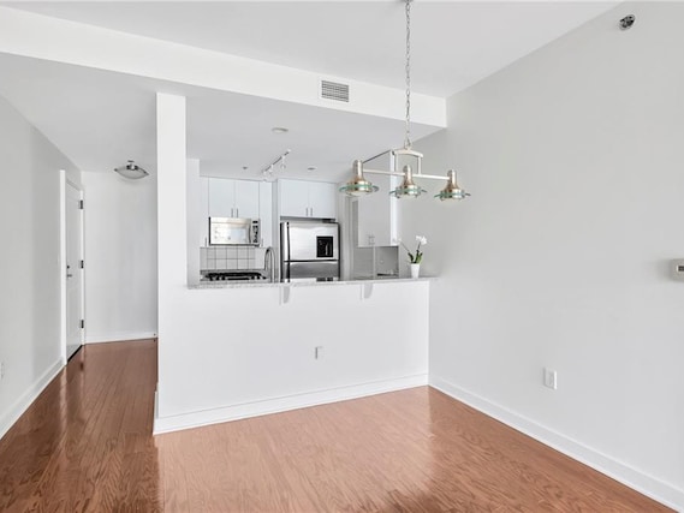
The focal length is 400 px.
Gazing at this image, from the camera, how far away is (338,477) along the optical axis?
2.16 metres

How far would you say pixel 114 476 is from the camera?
215cm

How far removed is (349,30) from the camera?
2.38 meters

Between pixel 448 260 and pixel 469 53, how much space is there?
63.4 inches

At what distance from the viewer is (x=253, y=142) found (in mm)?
3908

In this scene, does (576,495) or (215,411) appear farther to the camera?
(215,411)

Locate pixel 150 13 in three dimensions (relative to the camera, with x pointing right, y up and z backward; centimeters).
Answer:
(-105, 134, -218)

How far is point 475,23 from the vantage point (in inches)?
91.5

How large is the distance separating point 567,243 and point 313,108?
6.47 ft

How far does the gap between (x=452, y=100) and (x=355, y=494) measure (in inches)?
119

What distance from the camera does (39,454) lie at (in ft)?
7.80

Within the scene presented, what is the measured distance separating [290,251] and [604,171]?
4003 millimetres

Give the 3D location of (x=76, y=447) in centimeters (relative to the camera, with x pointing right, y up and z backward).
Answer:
(-165, -119, -246)

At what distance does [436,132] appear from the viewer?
3.61 m

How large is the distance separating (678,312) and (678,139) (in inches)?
32.8

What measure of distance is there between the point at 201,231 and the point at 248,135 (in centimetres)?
224

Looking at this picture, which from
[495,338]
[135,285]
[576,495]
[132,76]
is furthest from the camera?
[135,285]

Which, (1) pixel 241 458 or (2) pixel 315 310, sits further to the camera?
(2) pixel 315 310

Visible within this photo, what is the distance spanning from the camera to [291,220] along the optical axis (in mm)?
5752

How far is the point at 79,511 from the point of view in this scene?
1859mm

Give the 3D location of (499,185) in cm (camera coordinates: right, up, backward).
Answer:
(116, 52, -296)

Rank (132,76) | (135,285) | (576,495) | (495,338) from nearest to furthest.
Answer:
(576,495), (132,76), (495,338), (135,285)
